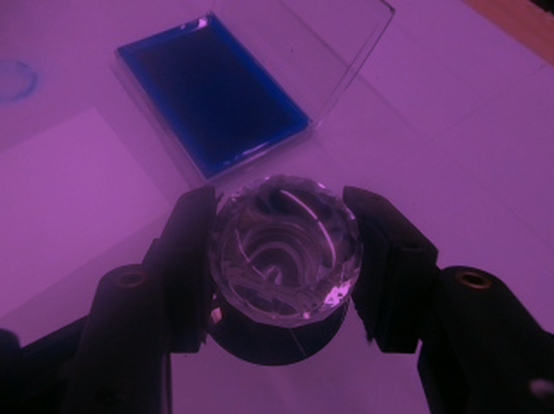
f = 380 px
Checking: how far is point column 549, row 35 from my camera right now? 393 mm
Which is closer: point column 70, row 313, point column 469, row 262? point column 70, row 313
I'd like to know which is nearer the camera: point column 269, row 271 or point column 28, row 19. point column 269, row 271
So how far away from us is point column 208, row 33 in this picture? 291 mm
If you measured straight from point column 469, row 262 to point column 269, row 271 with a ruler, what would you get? 200 mm
